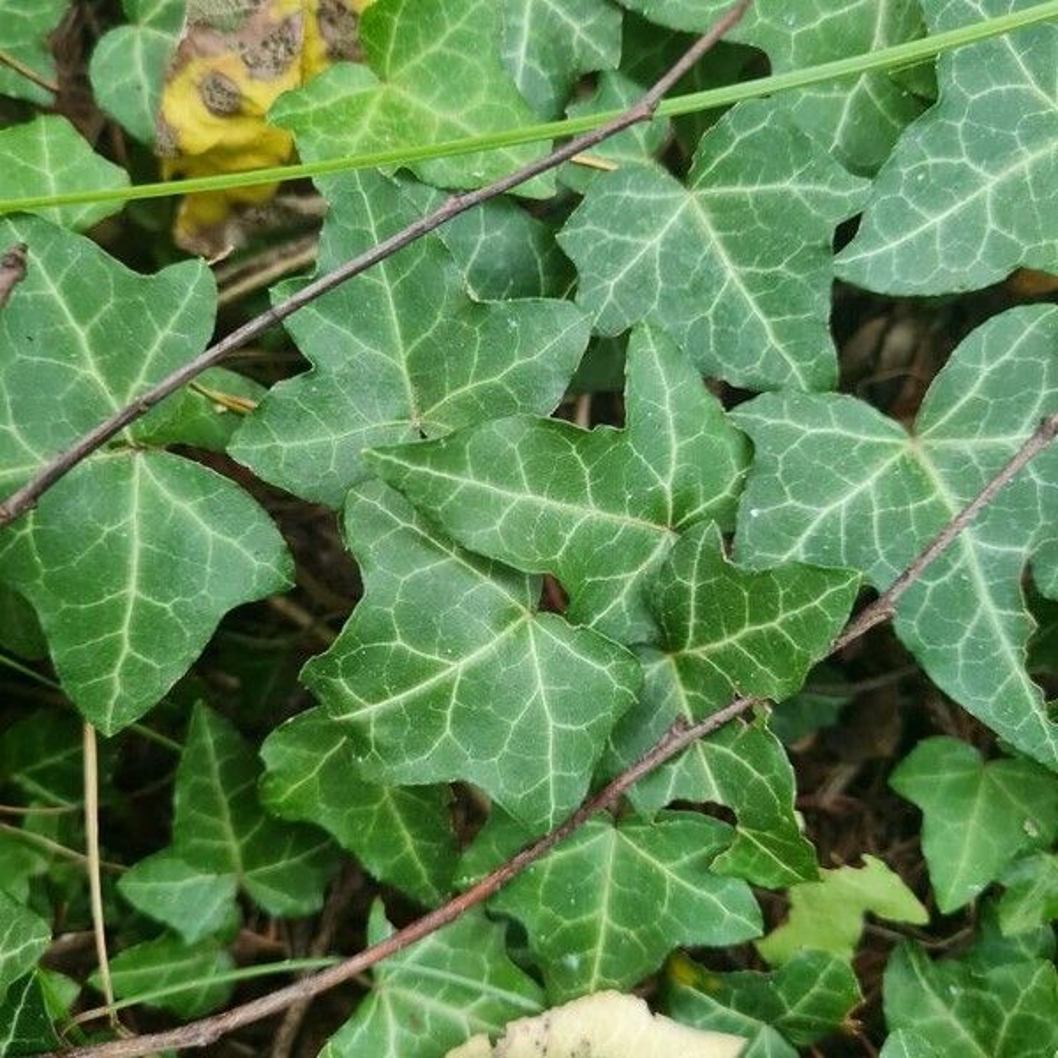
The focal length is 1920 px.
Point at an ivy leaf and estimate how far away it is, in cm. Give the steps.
Position in the image: (588, 487)
Edge pixels: (422, 508), (743, 455)
Span in the image = √((743 - 422)² + (508 - 455)²) = 325 px
Physical span ≈ 4.9 cm
Distance = focal length × physical span / span in the image = 1920 × 4.9 / 325 = 28.9 cm
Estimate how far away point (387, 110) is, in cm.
30.4
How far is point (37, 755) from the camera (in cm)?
32.8
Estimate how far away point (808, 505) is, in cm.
29.6
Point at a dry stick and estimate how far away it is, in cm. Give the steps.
Position in the image: (96, 871)
Edge pixels: (85, 727), (113, 1027)
Span in the image = √((113 - 85)² + (1027 - 727)²) = 301 px
Physical span ≈ 5.0 cm
Distance = focal length × physical span / span in the image = 1920 × 5.0 / 301 = 31.9 cm
